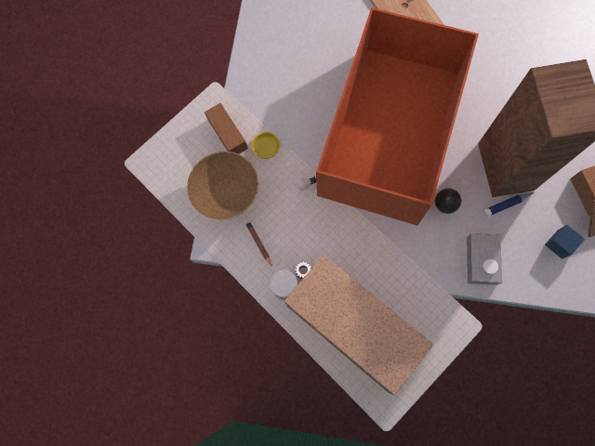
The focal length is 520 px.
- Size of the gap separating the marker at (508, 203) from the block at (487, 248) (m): 0.035 metres
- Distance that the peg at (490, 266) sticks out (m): 0.008 metres
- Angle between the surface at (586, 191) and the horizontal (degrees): 89 degrees
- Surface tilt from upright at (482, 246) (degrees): 90 degrees
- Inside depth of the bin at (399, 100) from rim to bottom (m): 0.115 metres
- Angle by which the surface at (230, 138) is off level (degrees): 0 degrees
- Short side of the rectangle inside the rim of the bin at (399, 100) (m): 0.171 metres
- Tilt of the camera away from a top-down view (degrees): 15 degrees
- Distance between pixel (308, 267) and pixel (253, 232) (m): 0.112 metres
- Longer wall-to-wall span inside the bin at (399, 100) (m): 0.294 metres
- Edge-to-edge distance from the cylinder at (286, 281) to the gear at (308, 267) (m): 0.005 metres
